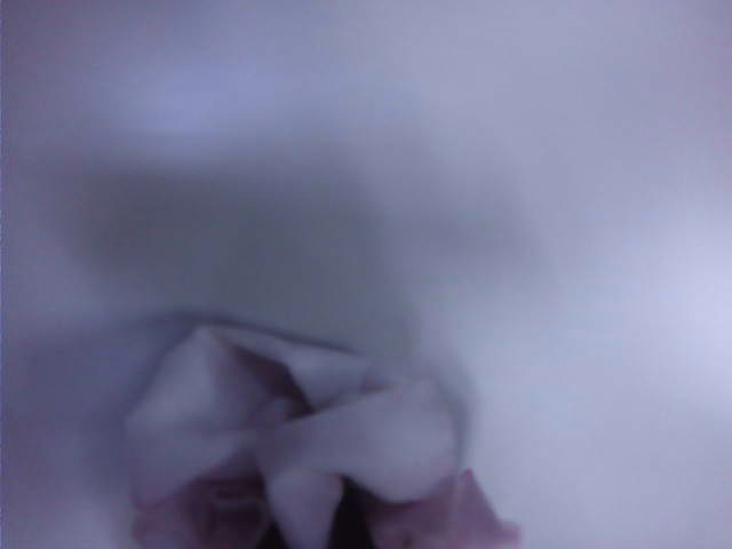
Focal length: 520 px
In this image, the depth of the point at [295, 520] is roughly 8 cm.
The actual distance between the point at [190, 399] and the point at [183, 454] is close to 1 cm.
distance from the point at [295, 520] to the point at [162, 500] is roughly 4 cm
